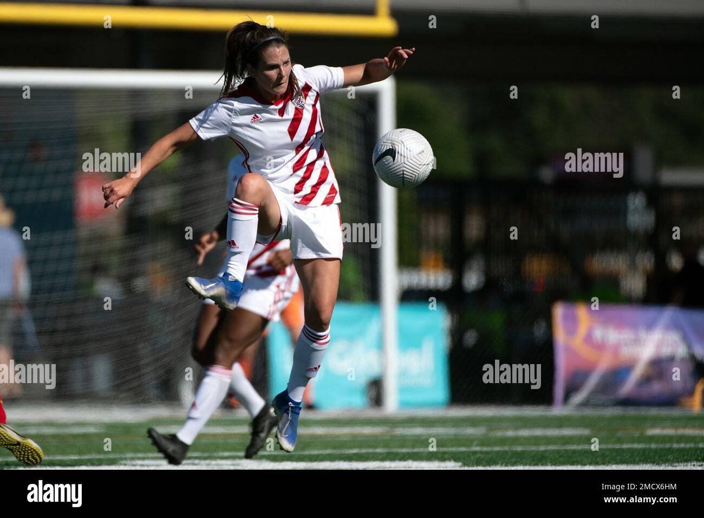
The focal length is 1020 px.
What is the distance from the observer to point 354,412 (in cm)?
1127

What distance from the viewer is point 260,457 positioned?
712cm

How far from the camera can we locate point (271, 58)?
211 inches

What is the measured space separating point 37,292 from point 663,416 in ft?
23.0

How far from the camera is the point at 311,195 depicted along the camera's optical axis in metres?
5.77

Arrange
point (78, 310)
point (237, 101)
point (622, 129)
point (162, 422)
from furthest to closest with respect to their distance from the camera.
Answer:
point (622, 129)
point (78, 310)
point (162, 422)
point (237, 101)

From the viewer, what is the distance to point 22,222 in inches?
476

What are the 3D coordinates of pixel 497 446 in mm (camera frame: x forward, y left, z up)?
(7484, -1069, -1375)

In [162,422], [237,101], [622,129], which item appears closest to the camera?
[237,101]

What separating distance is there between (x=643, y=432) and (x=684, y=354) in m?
3.58

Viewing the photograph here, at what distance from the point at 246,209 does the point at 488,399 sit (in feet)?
24.2

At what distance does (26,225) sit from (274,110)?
7.33 metres

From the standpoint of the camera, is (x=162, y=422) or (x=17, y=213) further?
(x=17, y=213)

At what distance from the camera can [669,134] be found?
4800 cm

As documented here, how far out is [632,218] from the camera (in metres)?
13.0

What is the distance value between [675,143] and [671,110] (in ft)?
5.38

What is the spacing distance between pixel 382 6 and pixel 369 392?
434 centimetres

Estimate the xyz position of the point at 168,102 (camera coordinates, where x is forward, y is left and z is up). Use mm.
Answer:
(11805, 2118, 1805)

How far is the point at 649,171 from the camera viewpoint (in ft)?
53.0

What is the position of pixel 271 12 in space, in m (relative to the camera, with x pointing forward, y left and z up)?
(11.17, 0.89, 2.69)

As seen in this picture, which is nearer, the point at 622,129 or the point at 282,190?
the point at 282,190

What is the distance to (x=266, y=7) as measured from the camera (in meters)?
11.7
